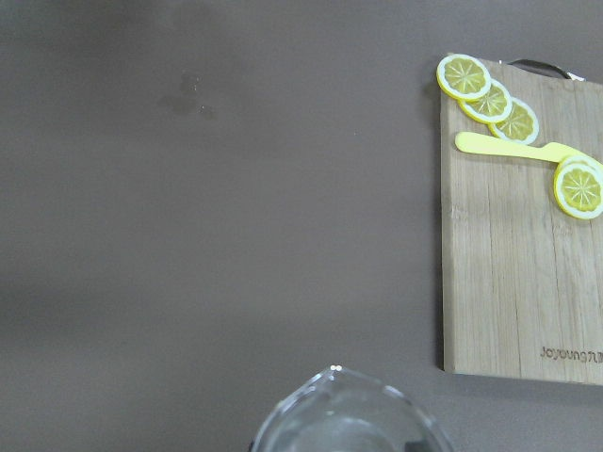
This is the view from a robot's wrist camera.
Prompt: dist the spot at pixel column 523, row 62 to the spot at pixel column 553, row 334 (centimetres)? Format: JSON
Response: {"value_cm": 31.1}

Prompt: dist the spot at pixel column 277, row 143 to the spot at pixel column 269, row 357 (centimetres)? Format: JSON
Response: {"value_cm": 19.6}

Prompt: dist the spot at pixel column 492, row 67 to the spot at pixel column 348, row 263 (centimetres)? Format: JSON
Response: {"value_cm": 27.4}

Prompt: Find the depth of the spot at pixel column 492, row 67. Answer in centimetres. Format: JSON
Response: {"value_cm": 47.2}

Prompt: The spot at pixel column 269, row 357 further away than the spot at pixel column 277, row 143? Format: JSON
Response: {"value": false}

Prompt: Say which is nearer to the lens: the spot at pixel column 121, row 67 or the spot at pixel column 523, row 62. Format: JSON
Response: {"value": "spot at pixel column 121, row 67"}

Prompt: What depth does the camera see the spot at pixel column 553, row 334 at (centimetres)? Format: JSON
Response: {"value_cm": 39.6}

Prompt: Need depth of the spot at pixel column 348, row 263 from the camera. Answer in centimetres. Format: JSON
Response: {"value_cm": 39.7}

